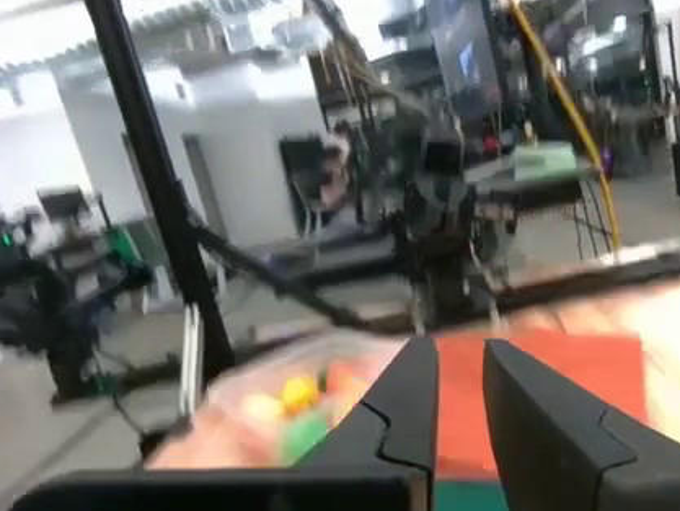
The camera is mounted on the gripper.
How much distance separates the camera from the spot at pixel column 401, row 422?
about 2.7 in
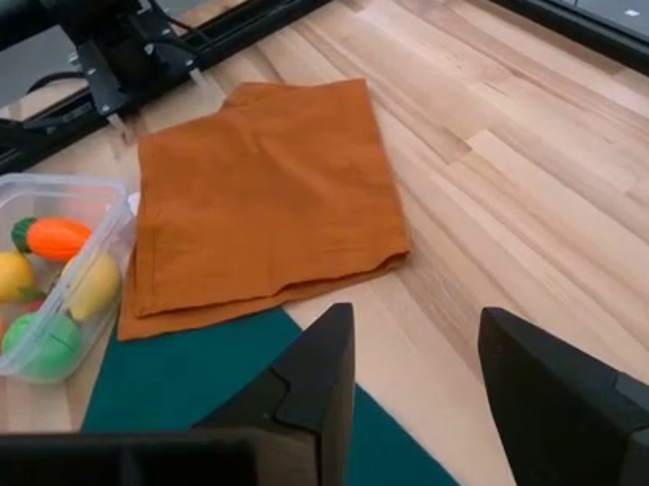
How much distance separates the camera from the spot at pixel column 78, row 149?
about 23.9 in
